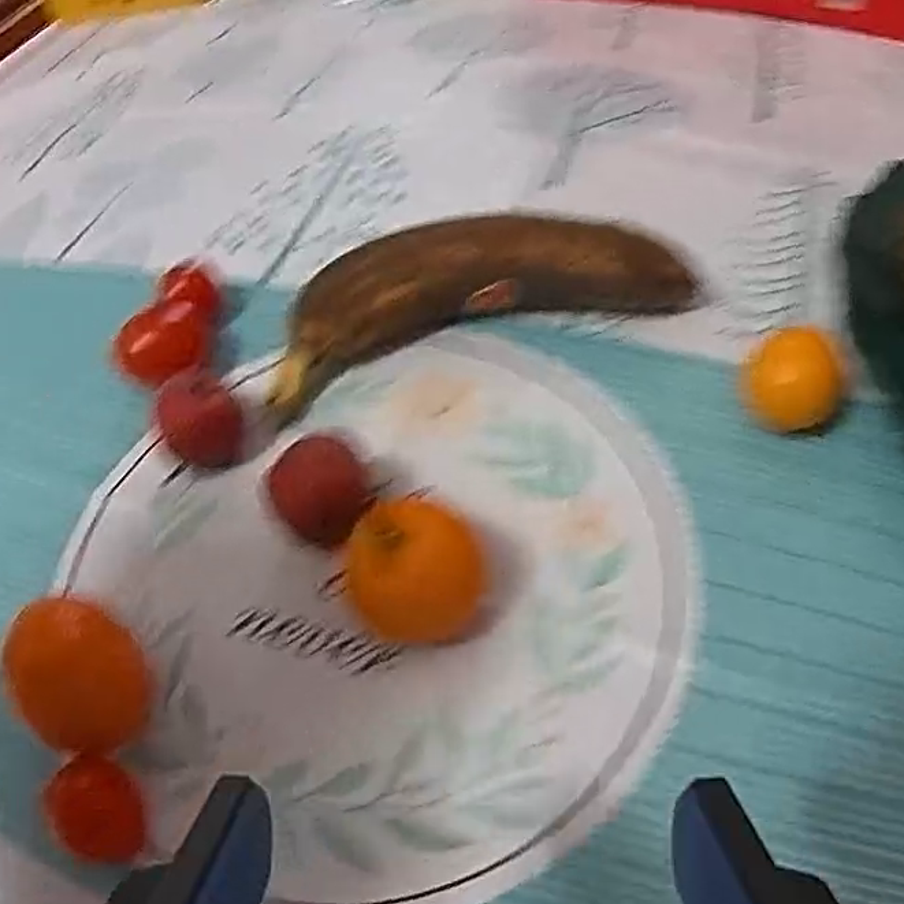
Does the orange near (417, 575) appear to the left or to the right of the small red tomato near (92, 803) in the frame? right
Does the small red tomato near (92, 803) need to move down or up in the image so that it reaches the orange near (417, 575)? up
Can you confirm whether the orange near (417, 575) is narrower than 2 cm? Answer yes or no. no
